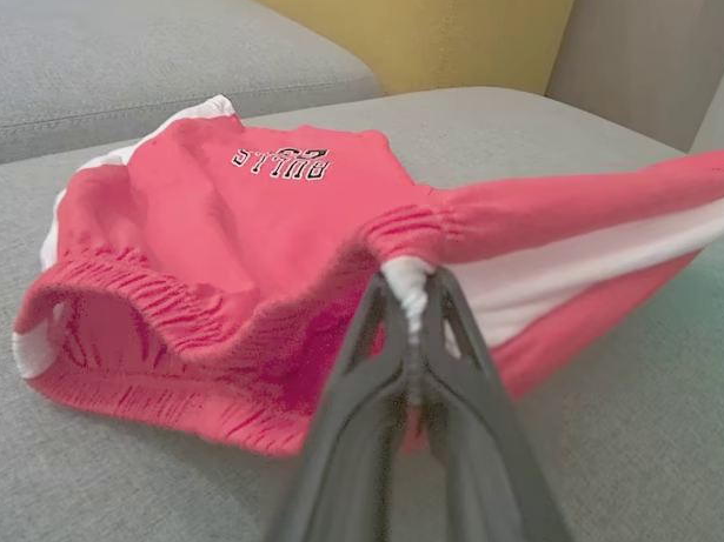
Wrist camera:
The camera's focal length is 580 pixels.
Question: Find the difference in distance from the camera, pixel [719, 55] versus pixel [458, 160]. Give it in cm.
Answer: 48.0

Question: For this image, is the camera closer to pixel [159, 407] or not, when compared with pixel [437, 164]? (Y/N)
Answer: Y

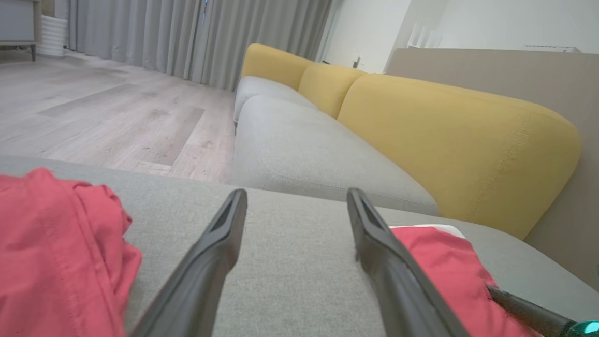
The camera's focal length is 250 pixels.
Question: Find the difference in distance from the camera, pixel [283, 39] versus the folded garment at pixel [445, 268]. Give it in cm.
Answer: 306.7

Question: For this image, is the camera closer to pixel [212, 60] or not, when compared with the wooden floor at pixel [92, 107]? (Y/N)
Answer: N

